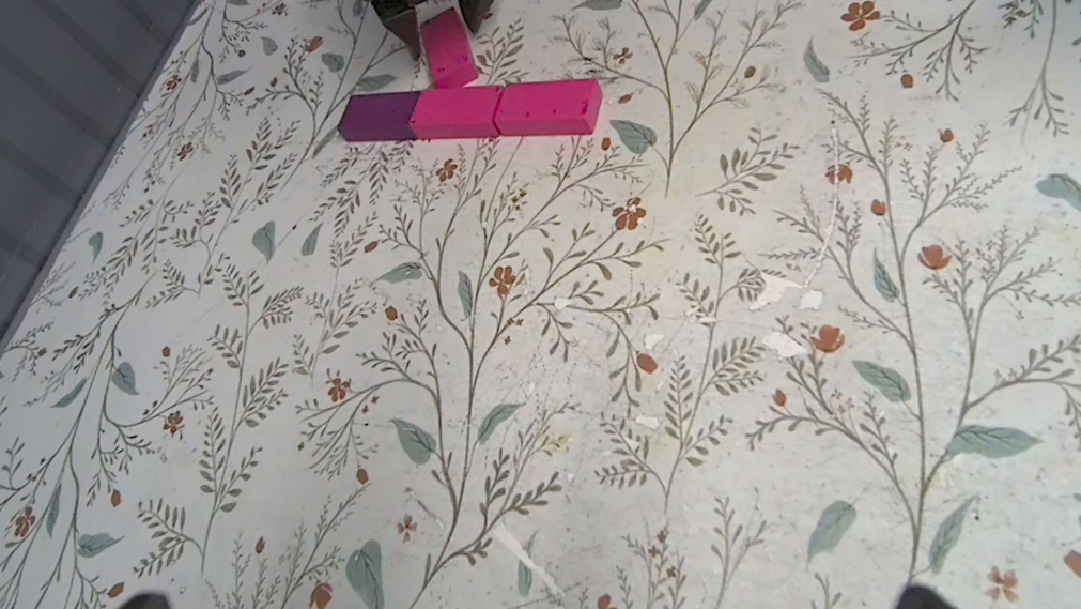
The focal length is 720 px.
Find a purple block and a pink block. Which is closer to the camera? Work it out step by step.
Purple block: pixel (379, 115), depth: about 47.3 cm
Pink block: pixel (542, 105), depth: about 42.3 cm
Comparison: 42.3 < 47.3
Answer: pink block
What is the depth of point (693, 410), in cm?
31.6
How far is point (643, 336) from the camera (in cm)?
34.2
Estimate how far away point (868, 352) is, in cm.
30.1
